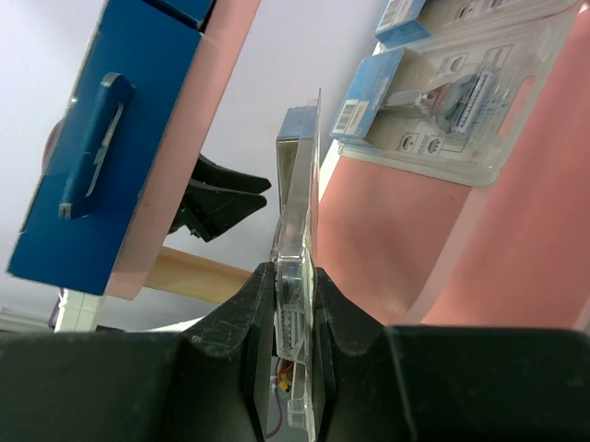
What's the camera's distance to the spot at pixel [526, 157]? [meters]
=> 0.371 m
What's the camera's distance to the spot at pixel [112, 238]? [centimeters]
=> 14.0 cm
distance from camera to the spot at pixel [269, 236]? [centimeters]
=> 94.0 cm
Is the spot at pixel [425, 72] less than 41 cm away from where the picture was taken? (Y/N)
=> Y
